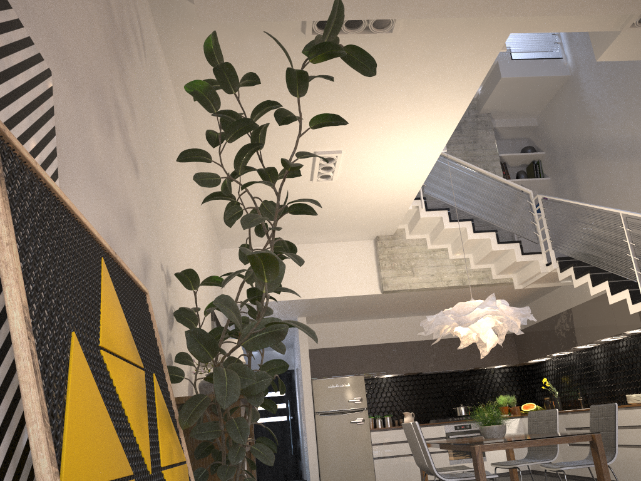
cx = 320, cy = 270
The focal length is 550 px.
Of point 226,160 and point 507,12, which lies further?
point 226,160

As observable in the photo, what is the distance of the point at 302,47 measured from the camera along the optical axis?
3.97 metres

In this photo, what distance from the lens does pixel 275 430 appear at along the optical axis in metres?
11.9

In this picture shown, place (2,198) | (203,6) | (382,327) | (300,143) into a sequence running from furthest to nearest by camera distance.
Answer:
1. (382,327)
2. (300,143)
3. (203,6)
4. (2,198)

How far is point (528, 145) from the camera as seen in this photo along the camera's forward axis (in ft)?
30.5

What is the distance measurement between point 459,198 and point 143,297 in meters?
5.61

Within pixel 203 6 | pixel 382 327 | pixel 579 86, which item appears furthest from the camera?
pixel 382 327

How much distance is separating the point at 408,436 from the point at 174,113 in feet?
11.8

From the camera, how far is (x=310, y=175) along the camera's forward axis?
234 inches

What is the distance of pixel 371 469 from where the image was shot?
8.37 metres

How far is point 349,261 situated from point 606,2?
16.2 feet

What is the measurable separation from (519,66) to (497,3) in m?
4.86

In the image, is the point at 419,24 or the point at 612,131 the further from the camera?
the point at 612,131

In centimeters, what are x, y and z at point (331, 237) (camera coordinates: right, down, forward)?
(16, -48, 788)

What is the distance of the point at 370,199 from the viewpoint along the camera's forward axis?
671cm

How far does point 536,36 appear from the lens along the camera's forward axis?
316 inches

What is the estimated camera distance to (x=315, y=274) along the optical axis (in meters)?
7.95

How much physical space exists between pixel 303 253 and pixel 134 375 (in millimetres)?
6253

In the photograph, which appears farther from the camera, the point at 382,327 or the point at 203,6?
the point at 382,327

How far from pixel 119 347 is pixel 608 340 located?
7004 mm

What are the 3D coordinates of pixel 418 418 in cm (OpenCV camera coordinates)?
(165, 247, 932)

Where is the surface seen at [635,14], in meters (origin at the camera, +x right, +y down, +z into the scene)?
(2.22, -1.80, 3.90)

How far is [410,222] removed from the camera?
791 cm
